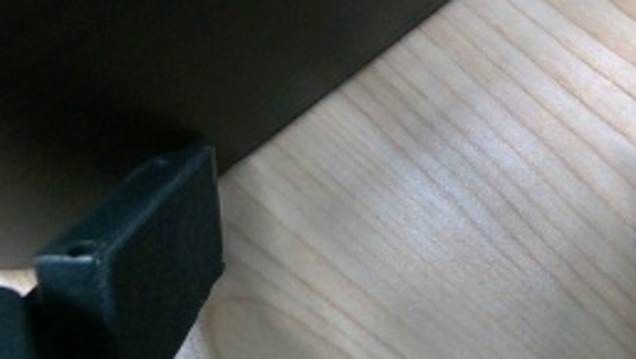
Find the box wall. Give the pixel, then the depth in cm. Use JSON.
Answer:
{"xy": [162, 16], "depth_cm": 7.2}

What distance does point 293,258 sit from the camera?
0.103 metres

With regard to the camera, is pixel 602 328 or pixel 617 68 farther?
pixel 617 68

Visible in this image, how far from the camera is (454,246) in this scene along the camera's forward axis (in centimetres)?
10.0

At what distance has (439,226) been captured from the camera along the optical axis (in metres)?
0.102

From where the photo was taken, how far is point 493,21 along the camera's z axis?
0.122 m

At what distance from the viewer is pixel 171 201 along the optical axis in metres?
0.073

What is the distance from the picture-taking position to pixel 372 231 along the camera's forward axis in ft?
0.339

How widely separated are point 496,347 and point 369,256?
0.027 metres

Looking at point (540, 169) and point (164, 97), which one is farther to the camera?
point (540, 169)

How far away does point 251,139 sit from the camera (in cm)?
10.8

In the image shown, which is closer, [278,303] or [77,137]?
[77,137]

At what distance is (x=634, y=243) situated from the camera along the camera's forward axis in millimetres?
96

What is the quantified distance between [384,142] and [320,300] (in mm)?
35

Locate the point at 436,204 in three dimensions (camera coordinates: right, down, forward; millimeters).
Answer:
(23, 5, 104)

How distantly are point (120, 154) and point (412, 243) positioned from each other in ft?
0.173

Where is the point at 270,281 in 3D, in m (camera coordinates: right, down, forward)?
(-0.008, 0.019, 0.101)

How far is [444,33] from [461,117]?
0.076 feet
